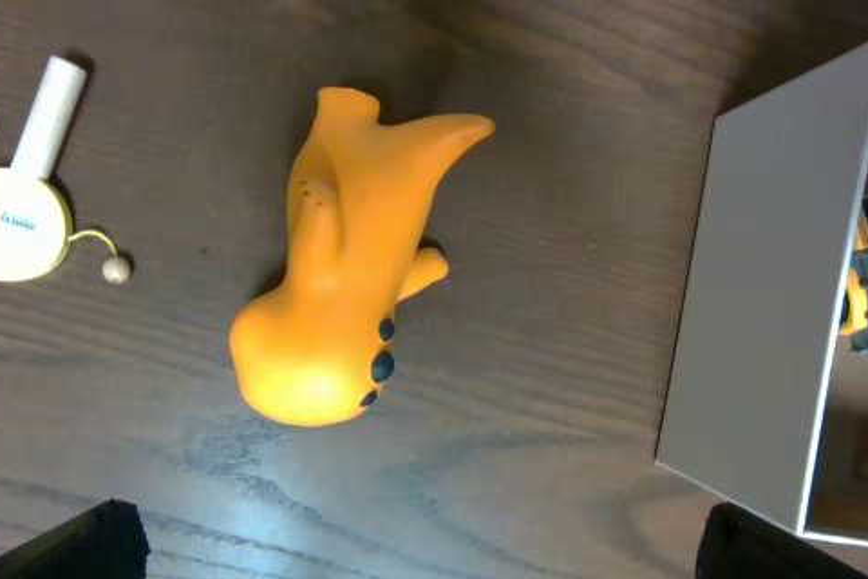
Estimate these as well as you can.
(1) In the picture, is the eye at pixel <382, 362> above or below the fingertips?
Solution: above
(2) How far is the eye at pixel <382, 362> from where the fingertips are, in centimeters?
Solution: 14.2cm
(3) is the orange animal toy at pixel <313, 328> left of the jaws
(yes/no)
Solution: yes
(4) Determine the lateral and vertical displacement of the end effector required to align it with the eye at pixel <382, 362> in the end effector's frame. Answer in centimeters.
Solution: left by 1.2cm; down by 4.4cm
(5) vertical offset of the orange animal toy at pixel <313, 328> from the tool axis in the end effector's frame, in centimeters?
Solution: down by 2.8cm
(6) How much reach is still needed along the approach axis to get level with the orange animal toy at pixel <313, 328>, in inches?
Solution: 5.2in
